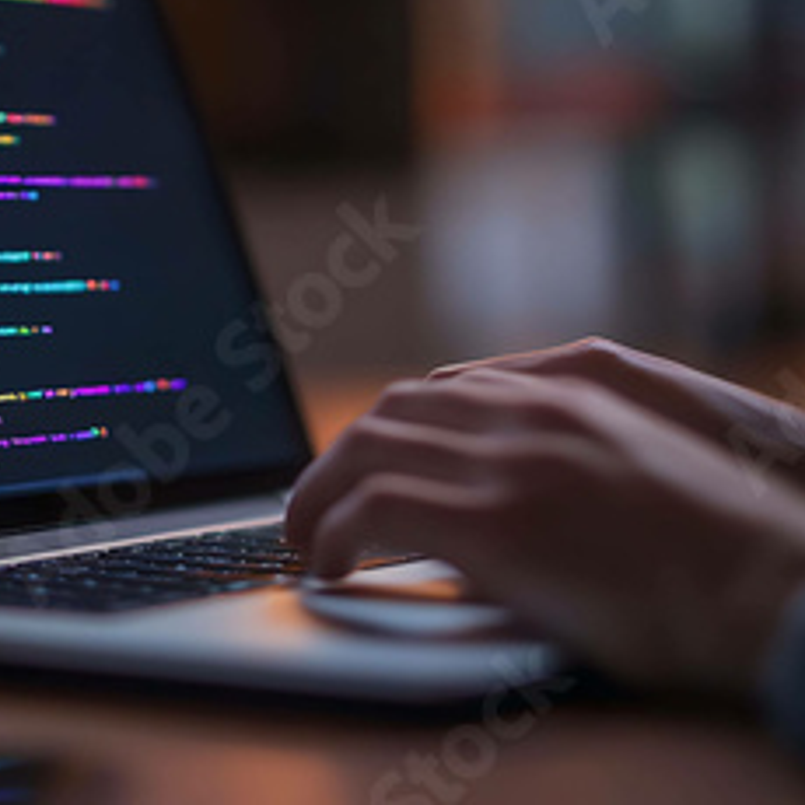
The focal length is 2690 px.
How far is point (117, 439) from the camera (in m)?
1.046
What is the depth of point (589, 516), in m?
0.758
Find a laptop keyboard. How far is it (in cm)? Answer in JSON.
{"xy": [120, 575], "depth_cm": 88.3}
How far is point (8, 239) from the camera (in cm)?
102.8
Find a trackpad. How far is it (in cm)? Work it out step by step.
Location: (407, 610)
Edge pixels: (302, 600), (519, 624)
Apparent size = √((519 − 302)² + (624 − 600)²) = 218 px
Physical size ≈ 6.6 cm
Depth = focal length × physical size ÷ apparent size = 2690 × 6.6 ÷ 218 = 81.4 cm
